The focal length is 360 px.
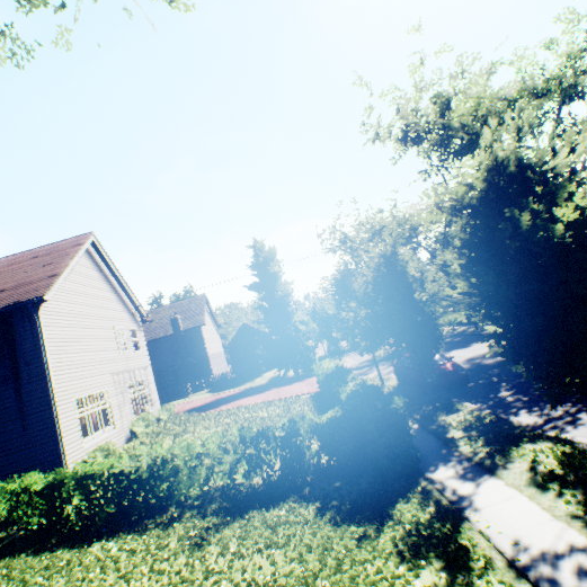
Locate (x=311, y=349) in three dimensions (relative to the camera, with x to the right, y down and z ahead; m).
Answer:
(1.84, 5.85, 38.31)

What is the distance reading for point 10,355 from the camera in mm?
13911

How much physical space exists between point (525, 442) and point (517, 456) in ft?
2.28

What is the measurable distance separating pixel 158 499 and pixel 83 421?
25.8 ft

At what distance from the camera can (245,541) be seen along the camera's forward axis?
295 inches

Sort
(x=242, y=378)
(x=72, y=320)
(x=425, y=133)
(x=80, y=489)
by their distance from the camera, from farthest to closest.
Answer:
(x=242, y=378), (x=425, y=133), (x=72, y=320), (x=80, y=489)

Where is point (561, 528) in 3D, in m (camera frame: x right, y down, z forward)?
(4.10, 3.60, 5.84)

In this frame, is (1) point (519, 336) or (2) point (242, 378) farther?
(2) point (242, 378)

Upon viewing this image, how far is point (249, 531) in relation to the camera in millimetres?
7749

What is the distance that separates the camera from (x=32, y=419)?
13647mm

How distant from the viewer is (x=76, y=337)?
1619 cm

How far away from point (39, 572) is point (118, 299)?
16.1 m

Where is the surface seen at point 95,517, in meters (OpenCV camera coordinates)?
(-5.22, 5.86, 9.62)

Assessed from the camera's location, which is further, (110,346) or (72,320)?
(110,346)

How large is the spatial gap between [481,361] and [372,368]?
946 cm

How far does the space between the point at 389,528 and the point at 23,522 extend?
10159 millimetres

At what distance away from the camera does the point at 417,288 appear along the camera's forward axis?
44.7 ft

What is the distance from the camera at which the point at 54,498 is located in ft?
31.7

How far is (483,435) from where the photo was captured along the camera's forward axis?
9.93 m

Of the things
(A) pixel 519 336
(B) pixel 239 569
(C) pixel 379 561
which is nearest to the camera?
(A) pixel 519 336

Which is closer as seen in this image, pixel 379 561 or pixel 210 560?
pixel 379 561

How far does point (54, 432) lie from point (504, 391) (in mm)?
16660

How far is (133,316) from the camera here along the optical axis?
23.3 metres
